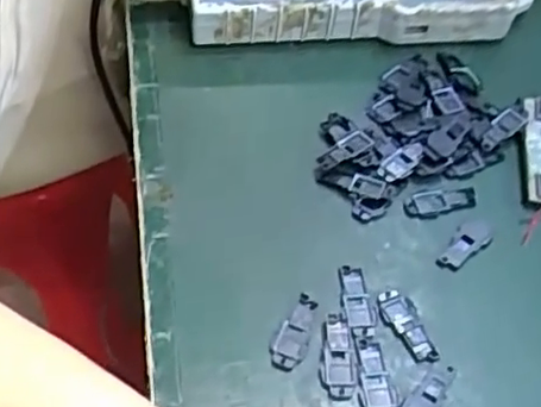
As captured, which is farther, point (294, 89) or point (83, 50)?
point (83, 50)

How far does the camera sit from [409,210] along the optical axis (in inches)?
16.60

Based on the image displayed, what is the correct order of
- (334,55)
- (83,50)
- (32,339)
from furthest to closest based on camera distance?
(83,50) → (334,55) → (32,339)

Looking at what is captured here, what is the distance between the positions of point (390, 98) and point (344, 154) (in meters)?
0.057

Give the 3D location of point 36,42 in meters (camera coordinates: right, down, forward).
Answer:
(-0.192, -0.132, 0.633)

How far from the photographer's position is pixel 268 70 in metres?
0.482

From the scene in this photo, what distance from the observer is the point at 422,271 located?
39.9cm

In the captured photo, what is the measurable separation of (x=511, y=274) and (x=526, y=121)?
0.345ft

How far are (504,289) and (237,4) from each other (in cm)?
22.6

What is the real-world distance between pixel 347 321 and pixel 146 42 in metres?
0.234

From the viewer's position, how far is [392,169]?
43.2 centimetres

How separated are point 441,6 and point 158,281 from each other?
25.0 cm

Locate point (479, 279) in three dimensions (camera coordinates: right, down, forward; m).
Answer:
(0.105, 0.038, 0.399)

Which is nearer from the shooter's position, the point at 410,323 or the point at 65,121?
the point at 410,323

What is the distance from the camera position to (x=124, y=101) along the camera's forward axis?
53.5cm

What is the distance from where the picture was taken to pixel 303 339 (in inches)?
14.56

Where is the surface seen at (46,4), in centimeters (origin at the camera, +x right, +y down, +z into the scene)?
(-19.1, -17.0, 66.2)

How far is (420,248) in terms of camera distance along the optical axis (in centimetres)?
40.7

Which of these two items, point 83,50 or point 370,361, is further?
point 83,50

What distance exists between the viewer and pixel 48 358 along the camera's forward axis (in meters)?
0.272

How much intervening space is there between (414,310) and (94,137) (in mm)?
383

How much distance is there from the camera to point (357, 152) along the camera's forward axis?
43.5cm

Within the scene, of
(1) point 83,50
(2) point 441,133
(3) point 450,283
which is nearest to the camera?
(3) point 450,283
